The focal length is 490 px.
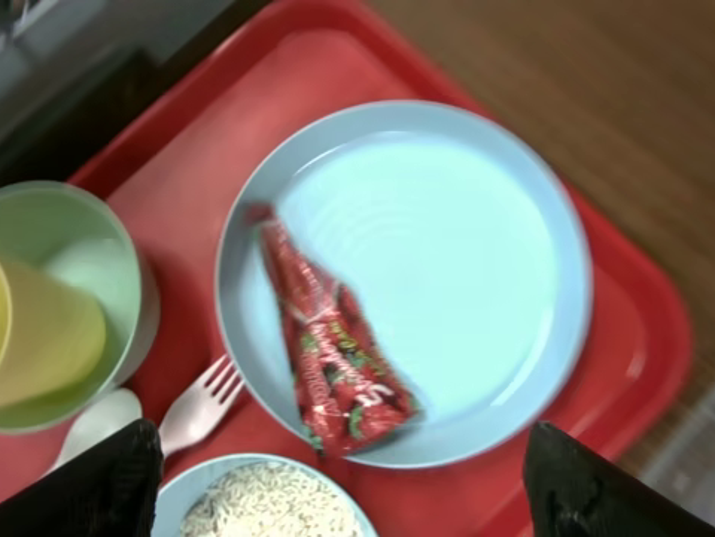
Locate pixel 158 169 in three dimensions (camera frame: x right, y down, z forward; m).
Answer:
(-0.118, -0.059, 0.282)

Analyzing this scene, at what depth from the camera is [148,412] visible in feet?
0.846

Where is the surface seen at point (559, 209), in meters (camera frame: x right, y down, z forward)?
(0.100, -0.029, 0.242)

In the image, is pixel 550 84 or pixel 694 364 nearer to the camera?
pixel 694 364

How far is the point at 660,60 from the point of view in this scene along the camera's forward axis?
0.277 m

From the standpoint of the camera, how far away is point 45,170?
288mm

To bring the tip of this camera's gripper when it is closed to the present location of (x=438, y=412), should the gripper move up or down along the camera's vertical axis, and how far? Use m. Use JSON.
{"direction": "down", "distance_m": 0.038}

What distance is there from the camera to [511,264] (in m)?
0.257

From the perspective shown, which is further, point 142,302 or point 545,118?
point 545,118

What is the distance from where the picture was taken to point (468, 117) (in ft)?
0.831

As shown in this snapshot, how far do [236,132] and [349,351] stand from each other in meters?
0.146

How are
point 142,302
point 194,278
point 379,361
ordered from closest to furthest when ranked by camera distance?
point 142,302
point 379,361
point 194,278

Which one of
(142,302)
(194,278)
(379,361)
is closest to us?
(142,302)

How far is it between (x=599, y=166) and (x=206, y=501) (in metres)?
0.271

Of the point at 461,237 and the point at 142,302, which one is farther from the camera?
the point at 461,237

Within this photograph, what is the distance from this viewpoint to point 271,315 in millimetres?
259

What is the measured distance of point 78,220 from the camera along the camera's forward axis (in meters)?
0.250

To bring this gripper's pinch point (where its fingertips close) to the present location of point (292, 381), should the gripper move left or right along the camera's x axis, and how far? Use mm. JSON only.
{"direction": "left", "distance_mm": 29}

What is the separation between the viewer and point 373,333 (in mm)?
255

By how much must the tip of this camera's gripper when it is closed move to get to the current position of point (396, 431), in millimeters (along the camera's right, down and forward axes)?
(23, 47, 146)

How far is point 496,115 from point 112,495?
264 millimetres

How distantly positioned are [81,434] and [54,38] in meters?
0.206

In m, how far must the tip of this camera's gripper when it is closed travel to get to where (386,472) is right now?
0.167

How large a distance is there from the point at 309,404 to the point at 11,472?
0.175 metres

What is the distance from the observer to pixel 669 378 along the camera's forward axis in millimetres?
232

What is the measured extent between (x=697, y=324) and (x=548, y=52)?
0.554 feet

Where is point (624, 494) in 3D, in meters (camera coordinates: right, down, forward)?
(0.036, 0.031, 0.066)
